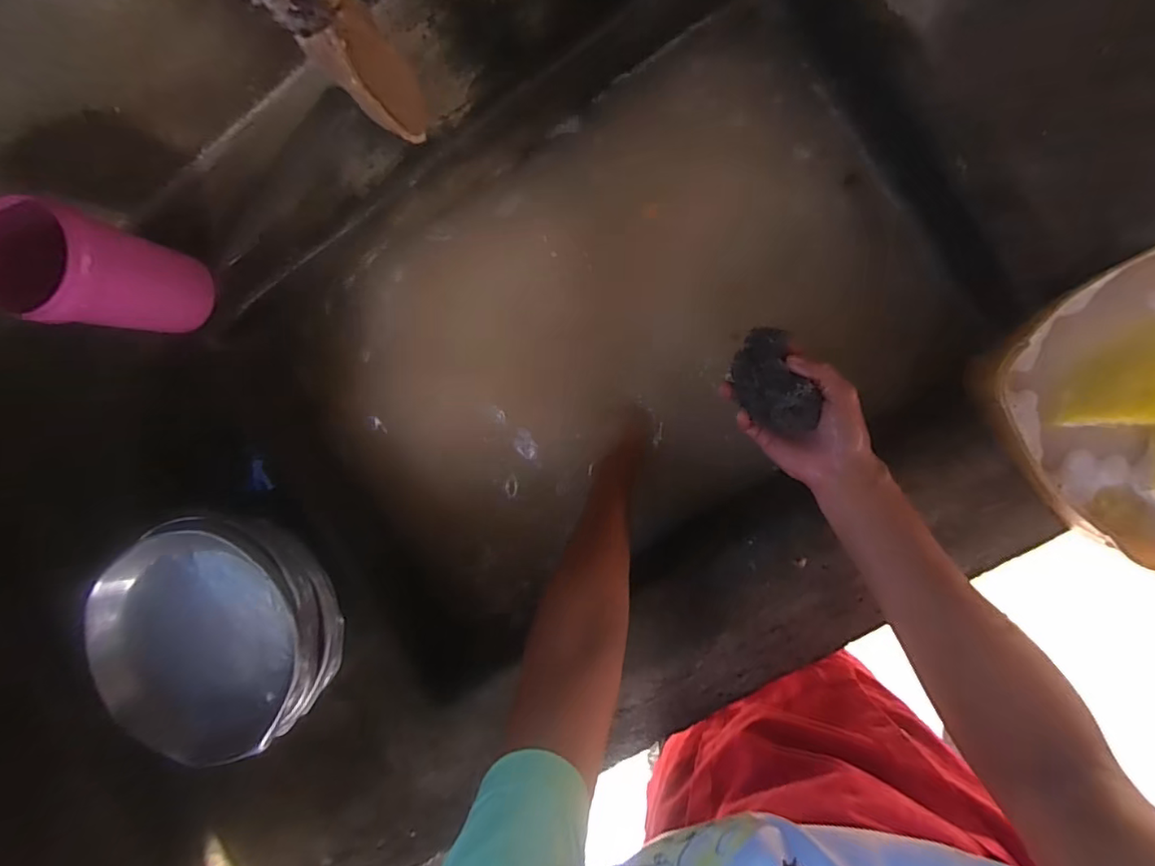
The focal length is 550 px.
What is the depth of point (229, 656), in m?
0.45
